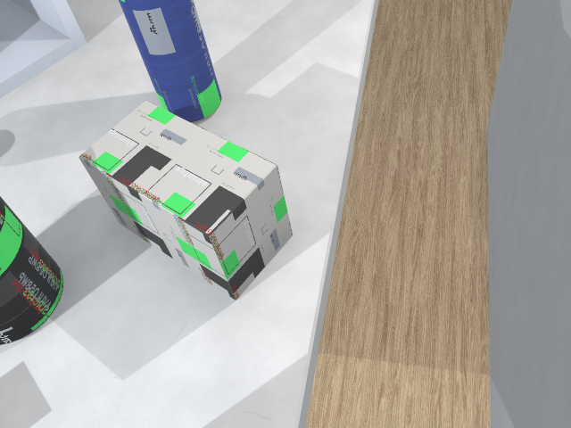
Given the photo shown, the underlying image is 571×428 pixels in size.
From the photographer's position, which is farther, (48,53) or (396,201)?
(396,201)

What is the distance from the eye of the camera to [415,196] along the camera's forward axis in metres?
1.55

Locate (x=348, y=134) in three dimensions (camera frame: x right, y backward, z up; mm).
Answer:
(51, -468, 65)

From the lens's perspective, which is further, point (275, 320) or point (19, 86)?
point (19, 86)

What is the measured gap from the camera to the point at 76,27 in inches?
22.89

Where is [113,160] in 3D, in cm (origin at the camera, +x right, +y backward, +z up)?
(-11.2, -37.5, 3.5)

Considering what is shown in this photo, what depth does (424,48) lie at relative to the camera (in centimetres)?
191.9

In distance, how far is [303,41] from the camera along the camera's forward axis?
21.68 inches

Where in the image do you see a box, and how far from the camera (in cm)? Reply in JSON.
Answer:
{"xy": [192, 195], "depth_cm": 34.7}

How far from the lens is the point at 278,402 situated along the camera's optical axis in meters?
0.34

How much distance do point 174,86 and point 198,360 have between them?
22.3 cm

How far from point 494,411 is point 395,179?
678 millimetres

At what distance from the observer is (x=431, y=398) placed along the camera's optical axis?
4.005 feet

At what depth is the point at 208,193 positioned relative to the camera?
34.6cm

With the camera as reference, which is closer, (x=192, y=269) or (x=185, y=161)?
(x=185, y=161)

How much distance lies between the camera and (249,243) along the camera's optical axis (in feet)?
1.21

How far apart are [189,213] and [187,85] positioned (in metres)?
0.17

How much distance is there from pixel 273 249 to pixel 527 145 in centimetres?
75.0
